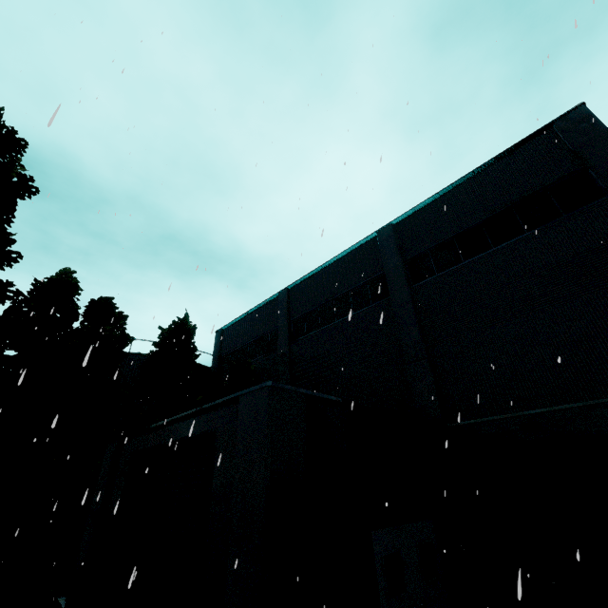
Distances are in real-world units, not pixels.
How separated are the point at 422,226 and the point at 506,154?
13.9ft

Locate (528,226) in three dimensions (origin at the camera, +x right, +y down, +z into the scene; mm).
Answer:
(8384, -2889, 11344)

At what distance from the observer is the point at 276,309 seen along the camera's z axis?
2086cm

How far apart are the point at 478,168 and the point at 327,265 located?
8.93 meters

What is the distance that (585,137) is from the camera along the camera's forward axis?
1072 centimetres

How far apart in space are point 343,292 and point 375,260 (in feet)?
7.96

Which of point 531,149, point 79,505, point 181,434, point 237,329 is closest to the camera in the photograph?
point 181,434

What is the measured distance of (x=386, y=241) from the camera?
15648 mm

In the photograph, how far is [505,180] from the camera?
12.5m

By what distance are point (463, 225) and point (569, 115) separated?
5090mm

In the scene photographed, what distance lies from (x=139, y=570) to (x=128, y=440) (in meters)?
3.77

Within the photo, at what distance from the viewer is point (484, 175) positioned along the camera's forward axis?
1322cm

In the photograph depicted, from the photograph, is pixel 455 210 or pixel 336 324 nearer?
pixel 455 210

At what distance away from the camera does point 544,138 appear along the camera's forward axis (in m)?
11.9

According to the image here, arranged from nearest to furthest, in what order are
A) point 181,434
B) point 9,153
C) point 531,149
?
1. point 181,434
2. point 9,153
3. point 531,149

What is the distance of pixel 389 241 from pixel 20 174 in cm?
1455

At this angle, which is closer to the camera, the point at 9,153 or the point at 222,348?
the point at 9,153

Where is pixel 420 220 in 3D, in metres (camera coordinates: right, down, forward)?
(5.68, -4.06, 14.84)

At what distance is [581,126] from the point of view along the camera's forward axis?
1092cm

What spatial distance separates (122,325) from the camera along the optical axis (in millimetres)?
16172

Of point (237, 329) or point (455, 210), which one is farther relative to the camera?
point (237, 329)

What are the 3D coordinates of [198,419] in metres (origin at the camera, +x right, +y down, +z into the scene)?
(-2.60, 2.84, 7.47)

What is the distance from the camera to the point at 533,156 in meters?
12.0
